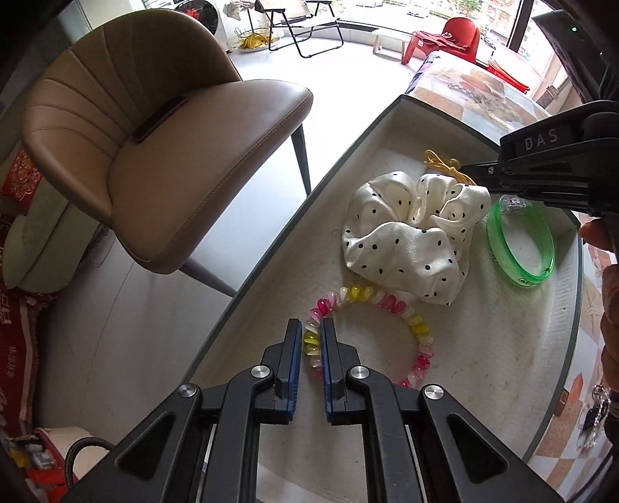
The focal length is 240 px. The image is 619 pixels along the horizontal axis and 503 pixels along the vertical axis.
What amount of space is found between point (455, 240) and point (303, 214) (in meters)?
0.09

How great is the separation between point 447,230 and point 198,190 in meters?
0.35

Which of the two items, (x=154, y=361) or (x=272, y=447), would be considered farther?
(x=154, y=361)

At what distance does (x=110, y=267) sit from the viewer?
2.649 ft

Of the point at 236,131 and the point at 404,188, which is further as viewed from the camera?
the point at 236,131

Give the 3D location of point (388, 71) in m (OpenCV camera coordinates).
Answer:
(0.506, -1.282, 1.134)

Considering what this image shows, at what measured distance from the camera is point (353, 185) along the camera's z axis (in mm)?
158

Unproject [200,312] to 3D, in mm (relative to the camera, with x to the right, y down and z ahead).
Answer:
(-374, 160, 730)

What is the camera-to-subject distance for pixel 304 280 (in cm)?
14.0

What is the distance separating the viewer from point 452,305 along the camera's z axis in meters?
0.13

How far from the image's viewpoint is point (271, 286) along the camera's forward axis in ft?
0.46

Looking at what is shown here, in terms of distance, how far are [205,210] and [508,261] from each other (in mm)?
377

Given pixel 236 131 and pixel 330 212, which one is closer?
pixel 330 212

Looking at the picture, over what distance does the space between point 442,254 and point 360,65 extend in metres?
1.72

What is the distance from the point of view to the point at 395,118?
0.17 metres

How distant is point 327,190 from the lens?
0.14 m

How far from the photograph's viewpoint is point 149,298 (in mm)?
752
